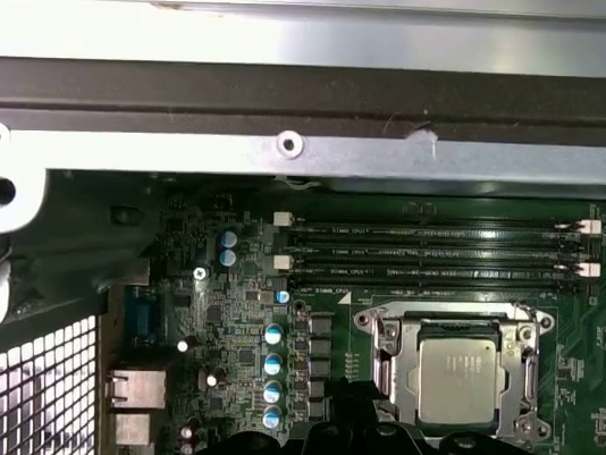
[request] How far does the surface at [151, 202] lie from the point of view of this shot?
[reply] 171 mm
[request] How far is the surface at [438, 169] from me, looking through this camera?
[reply] 77 mm
[request] Can you tell if the surface at [192, 83] is closer to the camera than the surface at [453, 339]? Reply YES or NO.
[reply] YES
[request] How far is the surface at [477, 194] from me, looking through this camera?
[reply] 216 mm
[request] Would you say the surface at [494, 232] lies more than 600 mm from where the camera is? Reply YES or NO.
[reply] NO
[request] The surface at [420, 416] — depth?
[reply] 218 mm
